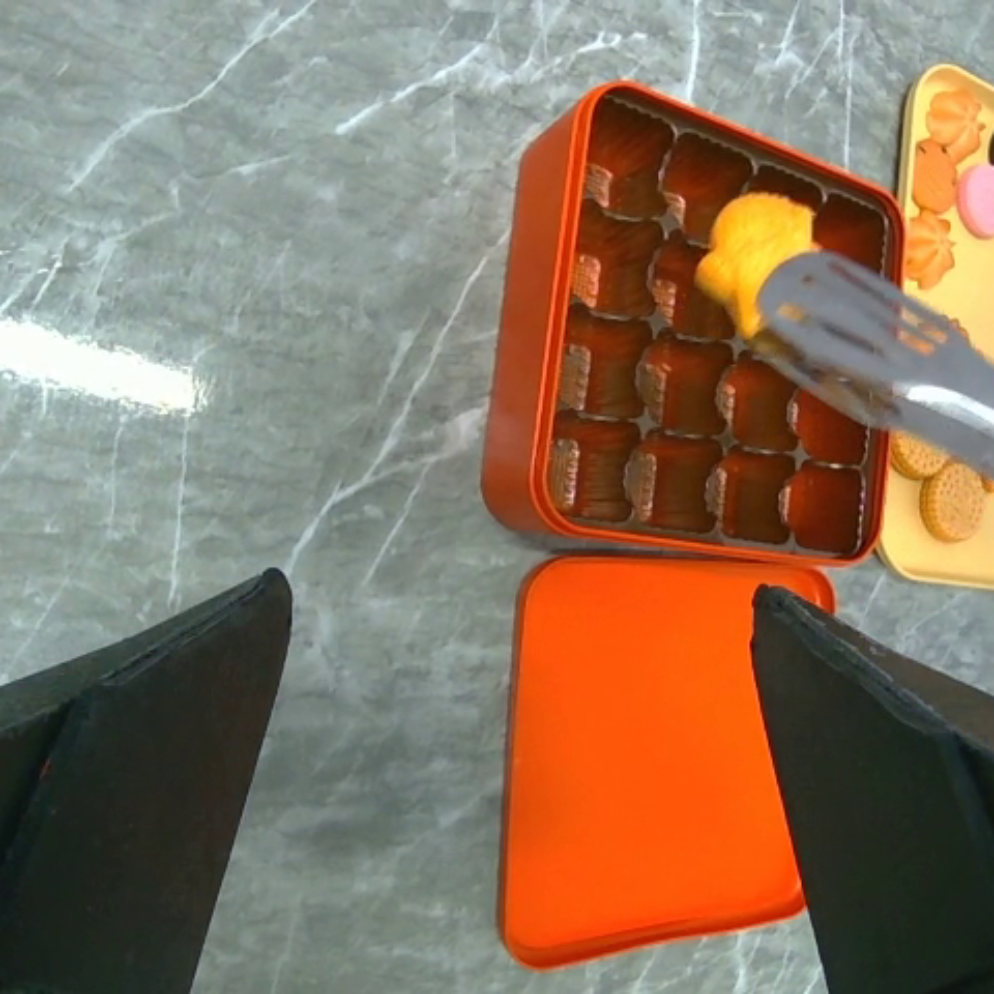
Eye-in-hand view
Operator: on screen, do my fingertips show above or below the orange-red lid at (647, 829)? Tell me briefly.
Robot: The fingertips appear above the orange-red lid at (647, 829) in the image.
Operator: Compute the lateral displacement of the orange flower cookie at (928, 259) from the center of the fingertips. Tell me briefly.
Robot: Roughly 22.4 cm to the right for the orange flower cookie at (928, 259).
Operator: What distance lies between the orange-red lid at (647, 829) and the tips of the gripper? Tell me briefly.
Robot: Around 28.8 cm, I'd say.
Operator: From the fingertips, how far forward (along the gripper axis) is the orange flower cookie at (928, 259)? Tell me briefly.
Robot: Approximately 33.2 cm.
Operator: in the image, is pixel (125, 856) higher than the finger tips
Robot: No.
